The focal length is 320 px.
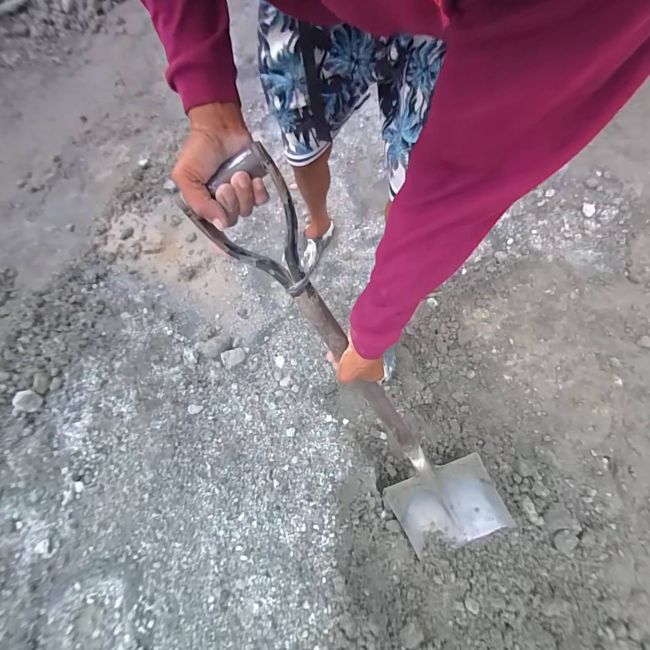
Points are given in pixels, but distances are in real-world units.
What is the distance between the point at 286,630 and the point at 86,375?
2.732 feet

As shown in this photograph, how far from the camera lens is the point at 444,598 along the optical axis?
0.71 metres

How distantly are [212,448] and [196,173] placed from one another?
0.70 m

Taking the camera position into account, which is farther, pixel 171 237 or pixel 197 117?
pixel 171 237

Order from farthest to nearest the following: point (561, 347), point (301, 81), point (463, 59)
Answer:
point (561, 347) > point (301, 81) > point (463, 59)

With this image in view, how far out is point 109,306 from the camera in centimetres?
108.1

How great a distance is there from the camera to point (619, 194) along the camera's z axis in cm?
119.8

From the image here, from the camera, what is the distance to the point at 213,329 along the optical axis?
3.472 feet

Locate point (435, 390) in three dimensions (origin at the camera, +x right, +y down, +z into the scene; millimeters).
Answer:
(333, 198, 957)

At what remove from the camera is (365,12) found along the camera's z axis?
0.902 ft

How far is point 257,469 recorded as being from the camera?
0.80 metres

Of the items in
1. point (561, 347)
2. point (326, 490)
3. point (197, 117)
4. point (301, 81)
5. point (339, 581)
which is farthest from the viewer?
point (561, 347)

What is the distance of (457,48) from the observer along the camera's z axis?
0.638ft

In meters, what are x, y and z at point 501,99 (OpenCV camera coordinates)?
(0.102, -0.129, 0.184)

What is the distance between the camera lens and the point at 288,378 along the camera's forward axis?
936mm

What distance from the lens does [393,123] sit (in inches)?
20.30

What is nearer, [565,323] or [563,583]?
[563,583]

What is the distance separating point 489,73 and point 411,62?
0.33 m

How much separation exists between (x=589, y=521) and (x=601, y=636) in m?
0.24

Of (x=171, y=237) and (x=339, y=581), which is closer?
(x=339, y=581)

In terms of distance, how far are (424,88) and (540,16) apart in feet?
1.11

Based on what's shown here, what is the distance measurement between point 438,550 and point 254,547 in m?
0.43

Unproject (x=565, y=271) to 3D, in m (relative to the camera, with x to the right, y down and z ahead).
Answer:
(0.823, -0.182, 1.090)
